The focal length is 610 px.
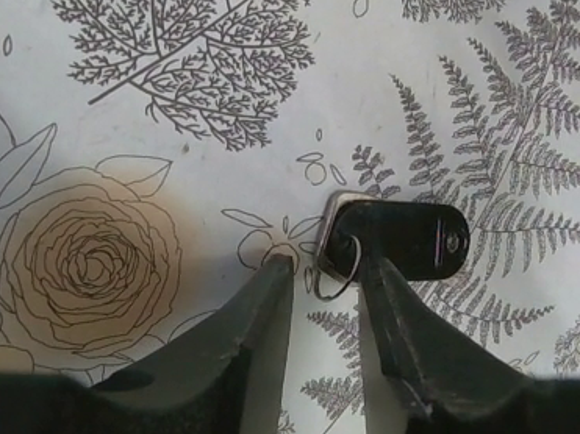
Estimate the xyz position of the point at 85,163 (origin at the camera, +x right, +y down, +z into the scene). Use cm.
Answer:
(-4.2, -1.1, 12.9)

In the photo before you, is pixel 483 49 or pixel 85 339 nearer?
pixel 85 339

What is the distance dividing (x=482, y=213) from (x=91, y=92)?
0.117 m

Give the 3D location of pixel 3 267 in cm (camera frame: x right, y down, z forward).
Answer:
(-5.6, 1.0, 12.4)

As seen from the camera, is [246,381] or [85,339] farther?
[85,339]

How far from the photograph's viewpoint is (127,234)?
134 millimetres

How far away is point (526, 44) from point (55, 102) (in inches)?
5.48

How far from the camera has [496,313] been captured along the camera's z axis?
19.2cm

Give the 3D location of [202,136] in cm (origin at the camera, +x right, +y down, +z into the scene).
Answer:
(-2.0, -1.8, 13.9)

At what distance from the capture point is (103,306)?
13.4 centimetres

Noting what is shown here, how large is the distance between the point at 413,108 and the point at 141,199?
78 mm

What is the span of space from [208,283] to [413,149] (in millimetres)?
68

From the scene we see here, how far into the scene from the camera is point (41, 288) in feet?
0.418

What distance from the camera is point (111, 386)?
75 millimetres

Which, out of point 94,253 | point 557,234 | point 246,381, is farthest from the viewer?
point 557,234

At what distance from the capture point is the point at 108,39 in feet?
0.419

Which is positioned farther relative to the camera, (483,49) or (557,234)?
(557,234)

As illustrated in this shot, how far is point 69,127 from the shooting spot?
12.6 centimetres

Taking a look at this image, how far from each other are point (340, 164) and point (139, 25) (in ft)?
0.194

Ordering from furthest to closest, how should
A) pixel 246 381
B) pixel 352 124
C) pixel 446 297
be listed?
pixel 446 297 > pixel 352 124 > pixel 246 381

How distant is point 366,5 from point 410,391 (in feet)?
0.375

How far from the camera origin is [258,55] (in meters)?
0.144

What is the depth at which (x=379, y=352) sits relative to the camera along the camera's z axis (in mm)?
94
